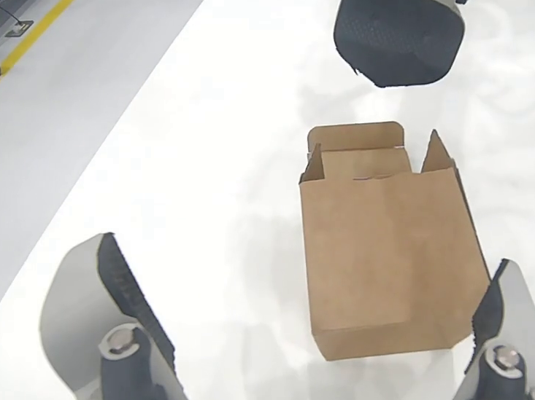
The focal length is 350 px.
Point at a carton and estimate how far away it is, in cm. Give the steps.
Pixel: (385, 249)
Edges: (304, 245), (475, 231)
Size in pixels = √((475 − 304)² + (245 − 231)²) = 172 px
Real size ≈ 8.2 cm
Distance from the camera = focal length × real size / size in pixels = 350 × 8.2 / 172 = 16.7 cm
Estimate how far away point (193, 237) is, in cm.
26.6
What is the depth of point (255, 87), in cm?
33.5
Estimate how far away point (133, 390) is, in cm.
6.9
